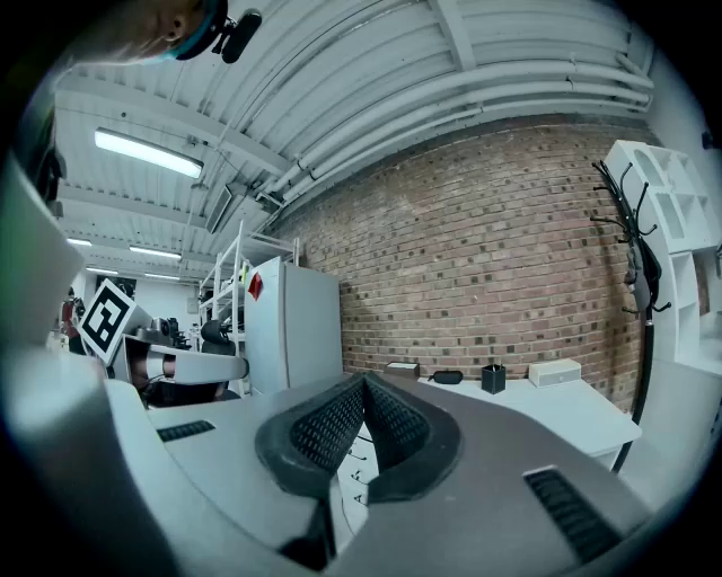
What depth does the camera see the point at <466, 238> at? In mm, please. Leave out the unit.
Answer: 933
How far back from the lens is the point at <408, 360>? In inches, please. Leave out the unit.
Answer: 41.4
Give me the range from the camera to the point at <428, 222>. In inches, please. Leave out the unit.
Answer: 42.2
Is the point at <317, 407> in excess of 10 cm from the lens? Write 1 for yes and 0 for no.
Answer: 0
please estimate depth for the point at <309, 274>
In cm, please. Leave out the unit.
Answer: 108.9
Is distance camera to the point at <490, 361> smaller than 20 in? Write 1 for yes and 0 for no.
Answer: 0
